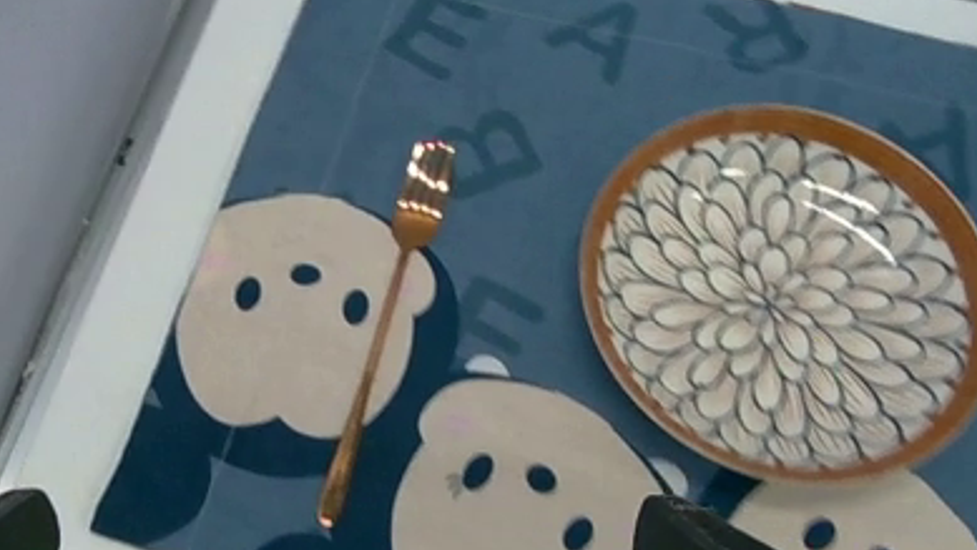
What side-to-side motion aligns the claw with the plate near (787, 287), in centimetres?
21.3cm right
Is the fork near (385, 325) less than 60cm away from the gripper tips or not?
yes
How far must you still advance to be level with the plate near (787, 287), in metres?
about 0.283m
